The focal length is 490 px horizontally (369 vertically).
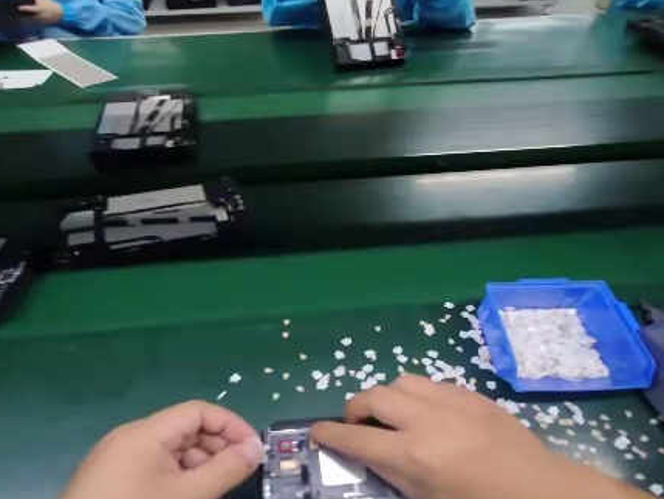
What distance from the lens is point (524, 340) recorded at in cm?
51.4

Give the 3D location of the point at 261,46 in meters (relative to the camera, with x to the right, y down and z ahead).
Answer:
(-0.167, -0.642, 1.188)

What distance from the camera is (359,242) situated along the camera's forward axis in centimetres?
63.0

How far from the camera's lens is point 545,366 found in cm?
49.0

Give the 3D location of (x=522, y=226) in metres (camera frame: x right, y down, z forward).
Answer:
(0.249, -0.040, 0.649)

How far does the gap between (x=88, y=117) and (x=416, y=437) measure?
832 millimetres

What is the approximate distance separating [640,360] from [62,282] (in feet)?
1.98

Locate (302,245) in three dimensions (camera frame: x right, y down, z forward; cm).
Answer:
(-3.6, -0.6, 61.8)

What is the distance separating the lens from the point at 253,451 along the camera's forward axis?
0.28m

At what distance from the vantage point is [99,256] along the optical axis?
0.59m

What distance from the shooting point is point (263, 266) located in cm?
58.7

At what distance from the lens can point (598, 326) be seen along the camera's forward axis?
51.5 centimetres

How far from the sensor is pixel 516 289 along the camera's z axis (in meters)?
0.51

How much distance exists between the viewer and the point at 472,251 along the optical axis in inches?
24.14

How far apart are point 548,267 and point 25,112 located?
2.924 feet
